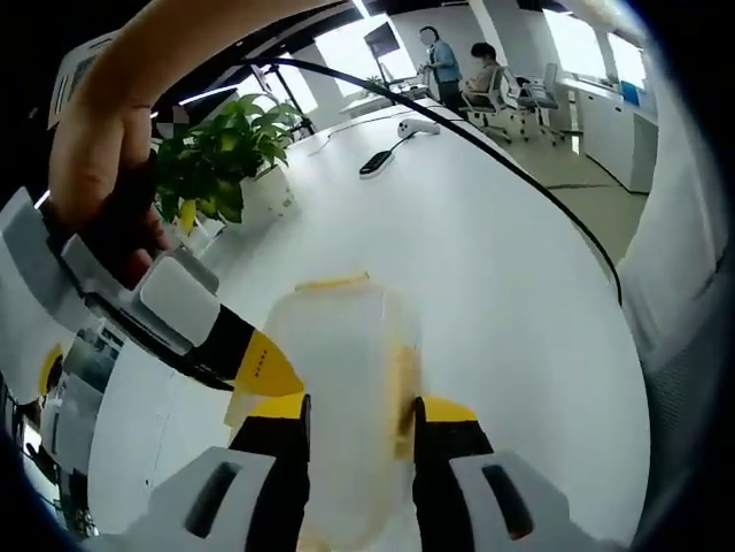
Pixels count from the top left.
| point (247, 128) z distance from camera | 35.5 centimeters |
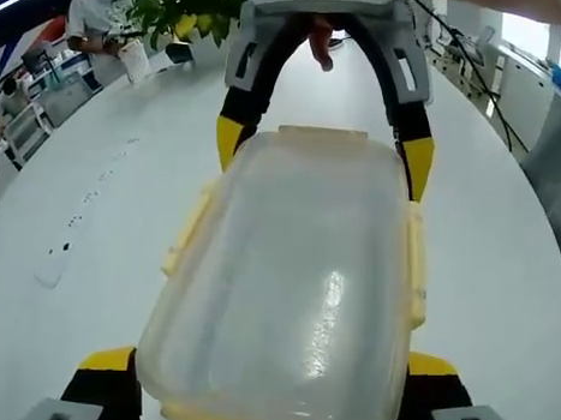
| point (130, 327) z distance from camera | 16.0 centimeters |
